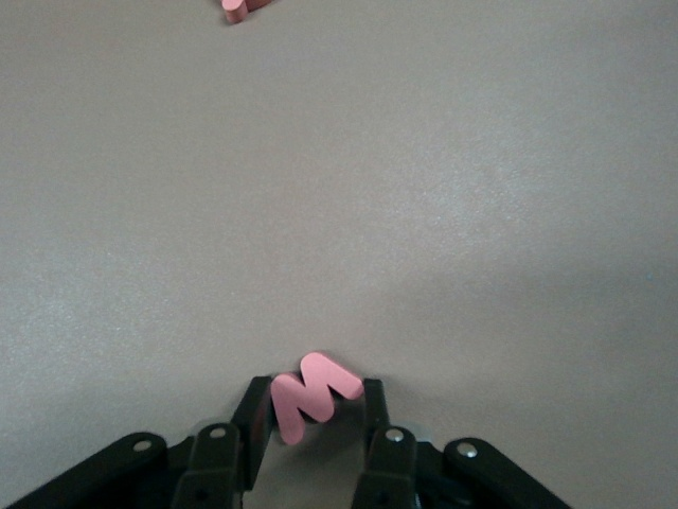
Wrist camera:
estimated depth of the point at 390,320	16.1 centimeters
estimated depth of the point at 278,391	15.0 centimeters
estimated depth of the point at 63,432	15.4 centimeters
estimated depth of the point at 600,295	16.4 centimeters
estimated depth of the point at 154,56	17.1 centimeters
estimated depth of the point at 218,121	16.8 centimeters
